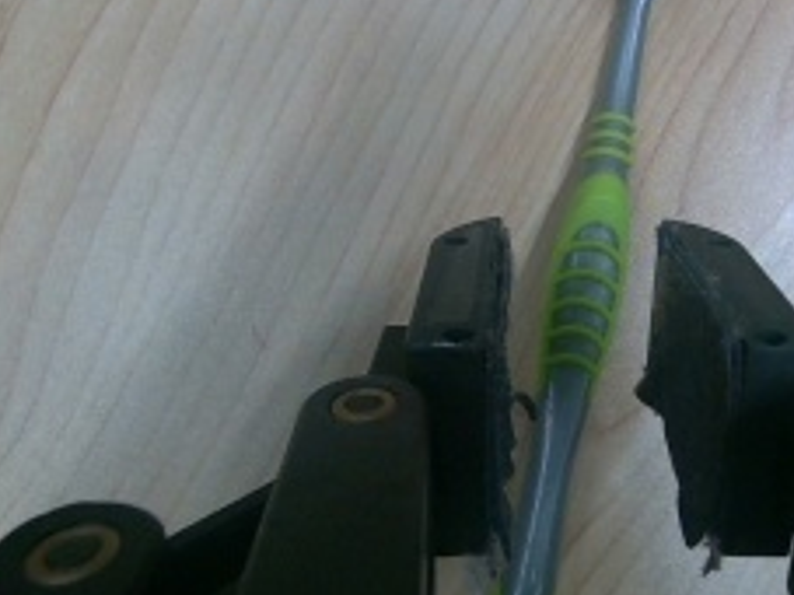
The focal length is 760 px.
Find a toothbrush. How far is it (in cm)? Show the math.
Pixel: (589, 257)
Edges: (554, 255), (622, 268)
Apparent size = sqrt((622 - 554)^2 + (268 - 255)^2) = 69 px
Real size ≈ 1.2 cm
Distance from the camera = focal length * real size / apparent size = 760 * 1.2 / 69 = 13.2 cm
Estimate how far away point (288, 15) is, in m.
0.142
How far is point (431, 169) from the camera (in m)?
0.139
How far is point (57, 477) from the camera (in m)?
0.133
